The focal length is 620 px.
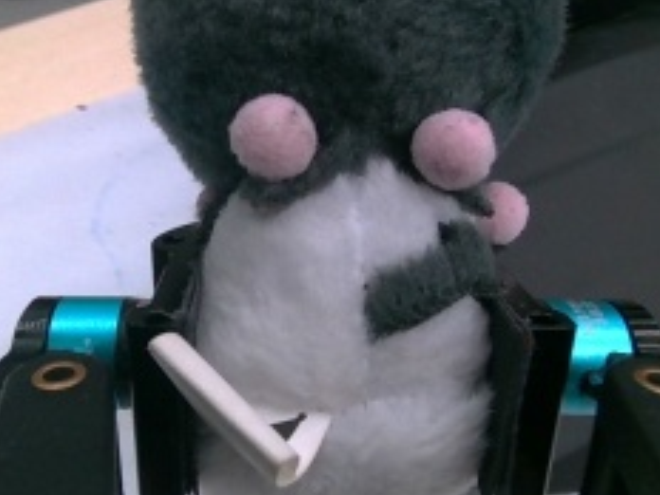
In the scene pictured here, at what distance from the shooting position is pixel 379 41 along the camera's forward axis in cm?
5.9

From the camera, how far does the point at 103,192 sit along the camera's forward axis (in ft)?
0.742

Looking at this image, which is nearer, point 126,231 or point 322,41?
point 322,41

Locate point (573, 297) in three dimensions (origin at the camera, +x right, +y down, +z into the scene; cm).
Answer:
(8.3, 1.7, 22.4)

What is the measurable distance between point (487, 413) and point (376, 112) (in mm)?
43

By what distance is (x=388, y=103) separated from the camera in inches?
2.51

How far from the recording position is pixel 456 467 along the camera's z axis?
0.266 ft

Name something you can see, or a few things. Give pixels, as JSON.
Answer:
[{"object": "plush toy", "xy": [342, 257]}]

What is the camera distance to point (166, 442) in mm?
80

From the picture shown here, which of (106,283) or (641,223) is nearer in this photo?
(106,283)

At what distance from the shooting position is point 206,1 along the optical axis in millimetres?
58

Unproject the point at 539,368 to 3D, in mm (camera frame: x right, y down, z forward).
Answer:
(26, 15, 82)

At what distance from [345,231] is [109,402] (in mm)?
32

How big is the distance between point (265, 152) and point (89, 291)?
16.6 cm

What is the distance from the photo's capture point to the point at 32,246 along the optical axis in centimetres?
21.2

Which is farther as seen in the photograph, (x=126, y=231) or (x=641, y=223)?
(x=641, y=223)

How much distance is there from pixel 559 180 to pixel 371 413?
0.639 ft

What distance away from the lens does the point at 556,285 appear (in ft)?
0.741
